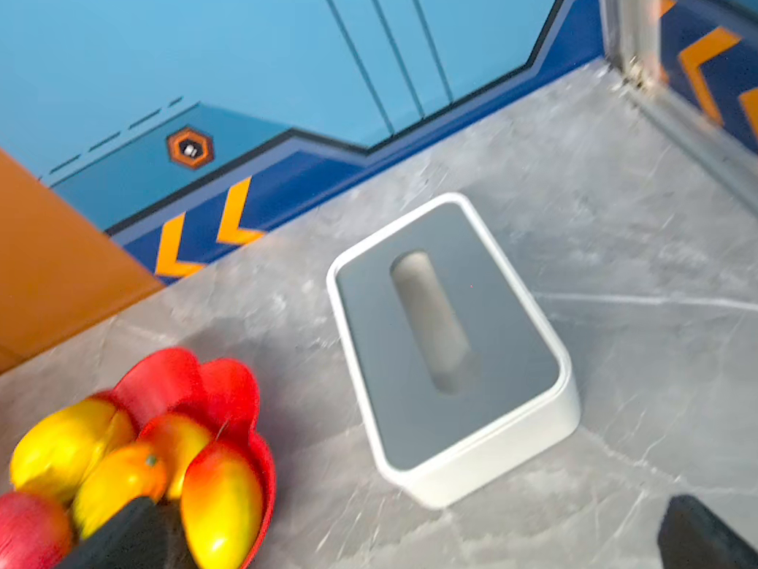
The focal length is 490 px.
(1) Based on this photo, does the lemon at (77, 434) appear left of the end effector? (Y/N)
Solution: Y
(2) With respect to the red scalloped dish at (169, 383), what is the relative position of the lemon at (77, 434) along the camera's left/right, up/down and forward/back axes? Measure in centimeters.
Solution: left by 4.0, down by 2.1, back by 5.4
